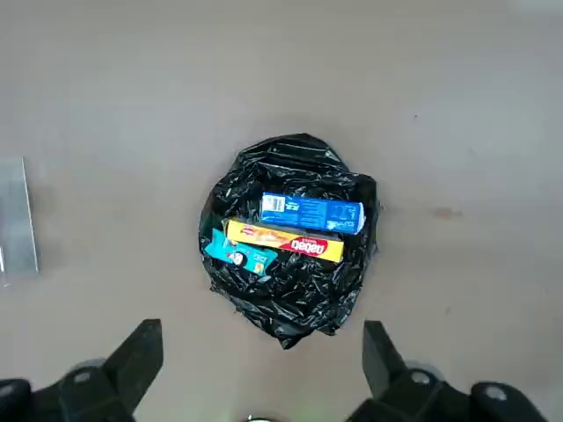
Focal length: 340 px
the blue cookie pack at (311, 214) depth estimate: 60.8 centimetres
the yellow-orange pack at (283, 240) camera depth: 58.0 centimetres
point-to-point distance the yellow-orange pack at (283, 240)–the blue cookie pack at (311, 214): 7.3 centimetres
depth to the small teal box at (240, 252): 65.0 centimetres
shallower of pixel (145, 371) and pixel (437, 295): pixel (145, 371)
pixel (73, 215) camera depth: 67.3 centimetres
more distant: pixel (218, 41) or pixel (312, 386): pixel (312, 386)
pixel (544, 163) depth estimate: 65.2 centimetres
